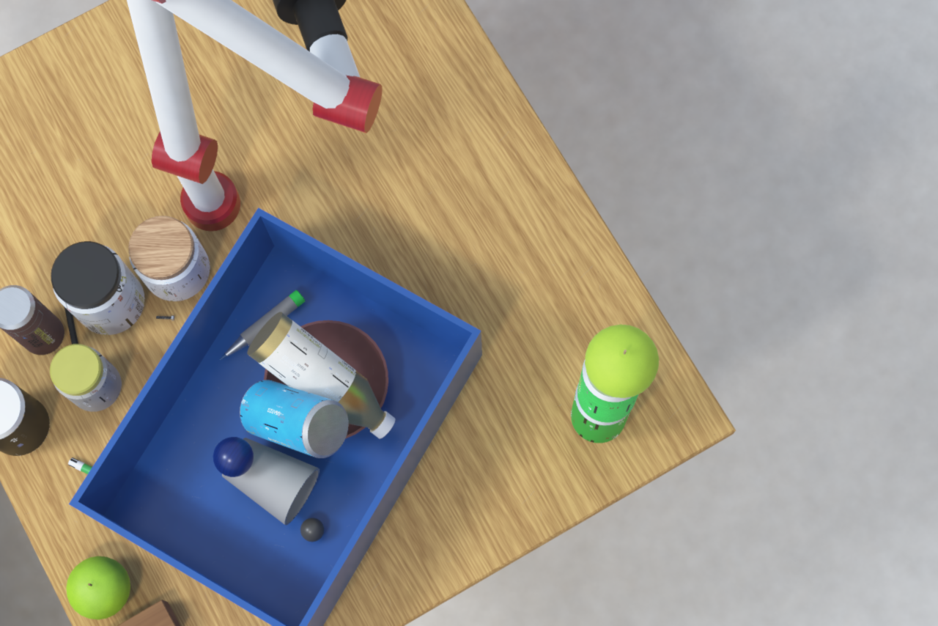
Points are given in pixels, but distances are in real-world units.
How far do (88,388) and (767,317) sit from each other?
1.213m

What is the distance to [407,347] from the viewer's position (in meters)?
1.893

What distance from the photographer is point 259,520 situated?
1842 millimetres

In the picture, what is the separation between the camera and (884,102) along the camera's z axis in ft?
8.725

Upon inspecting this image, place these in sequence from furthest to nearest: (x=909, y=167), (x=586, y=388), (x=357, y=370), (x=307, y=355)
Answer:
(x=909, y=167) > (x=357, y=370) > (x=307, y=355) > (x=586, y=388)

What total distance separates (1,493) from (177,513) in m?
0.786

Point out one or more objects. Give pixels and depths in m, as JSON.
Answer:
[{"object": "jar", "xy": [97, 287], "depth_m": 1.791}, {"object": "bottle", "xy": [317, 372], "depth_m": 1.755}]

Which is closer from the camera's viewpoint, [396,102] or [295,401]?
[295,401]

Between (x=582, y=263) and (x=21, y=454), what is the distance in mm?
716

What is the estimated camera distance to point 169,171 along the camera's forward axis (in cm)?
176.4

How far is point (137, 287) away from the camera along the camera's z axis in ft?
6.154

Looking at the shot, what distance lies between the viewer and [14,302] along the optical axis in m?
1.780

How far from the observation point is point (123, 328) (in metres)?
1.891

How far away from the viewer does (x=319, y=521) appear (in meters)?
1.820

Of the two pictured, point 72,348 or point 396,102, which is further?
point 396,102

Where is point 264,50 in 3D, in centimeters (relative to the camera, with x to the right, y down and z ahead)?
(-20.2, -26.0, 154.1)

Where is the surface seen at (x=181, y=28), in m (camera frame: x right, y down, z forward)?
(-0.371, -0.367, 2.011)

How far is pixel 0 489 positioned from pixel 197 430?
0.789m
